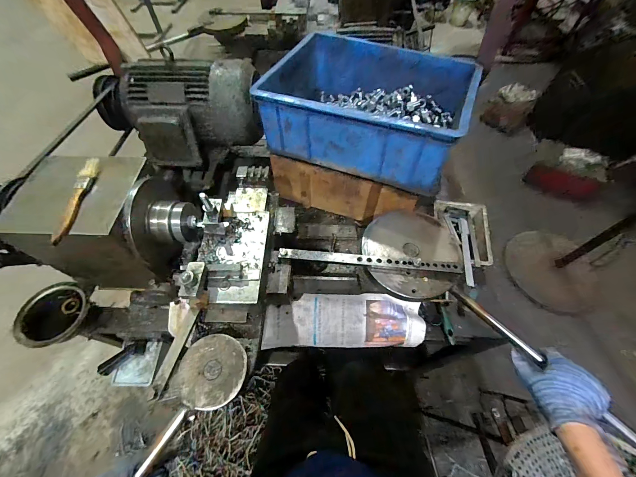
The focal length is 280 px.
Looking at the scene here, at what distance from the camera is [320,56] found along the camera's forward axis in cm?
70.8

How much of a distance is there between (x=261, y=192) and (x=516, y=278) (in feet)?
5.308

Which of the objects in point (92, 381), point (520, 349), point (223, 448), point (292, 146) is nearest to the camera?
point (520, 349)

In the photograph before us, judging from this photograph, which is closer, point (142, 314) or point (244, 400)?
point (142, 314)

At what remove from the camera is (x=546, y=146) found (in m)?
1.765

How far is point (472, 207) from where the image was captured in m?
0.722

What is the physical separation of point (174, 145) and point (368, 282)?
522 millimetres

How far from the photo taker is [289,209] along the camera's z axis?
23.38 inches

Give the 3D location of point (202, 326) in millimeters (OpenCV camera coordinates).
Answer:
(-192, 146, 464)

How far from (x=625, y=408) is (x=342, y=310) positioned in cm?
157.3

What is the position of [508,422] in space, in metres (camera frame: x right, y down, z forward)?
(0.400, 0.387, 0.588)

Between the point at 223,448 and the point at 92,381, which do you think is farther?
the point at 92,381

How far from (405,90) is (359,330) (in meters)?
0.557

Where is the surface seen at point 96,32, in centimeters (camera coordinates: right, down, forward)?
(-58.4, -54.3, 73.7)

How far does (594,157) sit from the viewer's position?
1.492 metres

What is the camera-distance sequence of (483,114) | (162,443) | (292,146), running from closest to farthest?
(162,443) → (292,146) → (483,114)

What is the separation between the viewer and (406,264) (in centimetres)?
50.9

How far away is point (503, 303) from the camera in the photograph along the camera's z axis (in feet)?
5.307

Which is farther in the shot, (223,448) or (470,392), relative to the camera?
(470,392)

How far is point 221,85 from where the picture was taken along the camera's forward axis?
621 mm

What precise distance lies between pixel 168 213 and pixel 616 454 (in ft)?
3.004

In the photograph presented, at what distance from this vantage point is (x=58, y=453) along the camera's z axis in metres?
1.066

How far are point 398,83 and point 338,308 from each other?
0.565 m
